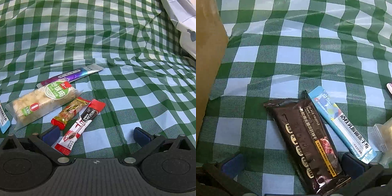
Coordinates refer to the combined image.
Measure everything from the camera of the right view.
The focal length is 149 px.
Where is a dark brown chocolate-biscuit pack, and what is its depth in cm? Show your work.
Position in the image: (306, 144)
Endpoints: (288, 153), (328, 133)
Apparent size = sqrt((328 - 288)^2 + (153 - 133)^2) = 45 px
Physical size ≈ 4.5 cm
Depth = focal length * physical size / apparent size = 149 * 4.5 / 45 = 14.9 cm
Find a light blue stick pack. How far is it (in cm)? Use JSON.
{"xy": [340, 124], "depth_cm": 16.7}
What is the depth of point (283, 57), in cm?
19.2
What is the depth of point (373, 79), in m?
0.193
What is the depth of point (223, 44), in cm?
18.0
